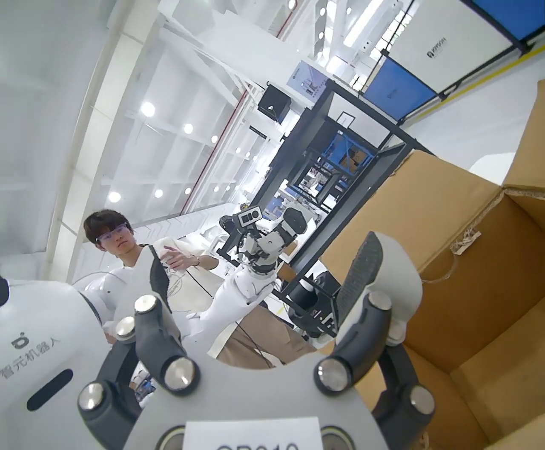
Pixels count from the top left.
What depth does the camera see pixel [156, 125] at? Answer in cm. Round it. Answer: Estimated at 414cm.
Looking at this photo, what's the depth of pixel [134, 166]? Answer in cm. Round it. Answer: Somewhere near 443cm.
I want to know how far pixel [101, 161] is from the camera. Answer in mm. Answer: About 3533mm from the camera.
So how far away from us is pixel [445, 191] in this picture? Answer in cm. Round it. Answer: Depth: 25cm.
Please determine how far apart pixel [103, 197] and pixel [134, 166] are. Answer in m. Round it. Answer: Estimated: 0.91m.
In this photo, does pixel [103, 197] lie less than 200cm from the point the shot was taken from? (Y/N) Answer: N.
